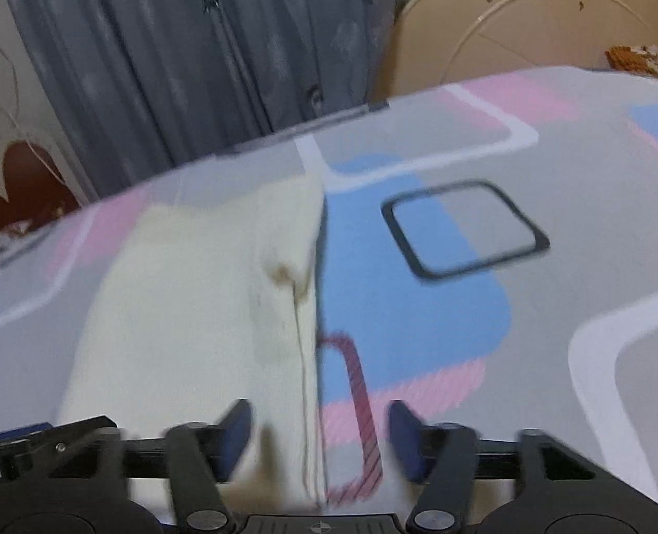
sensor-to-point (478, 384) distance: 182 millimeters
camera-to-point (426, 243) distance: 272 millimeters
point (639, 245) depth estimate: 215 millimeters
point (152, 447) observed depth: 80 millimeters
point (540, 350) or point (527, 263) nearer camera: point (540, 350)
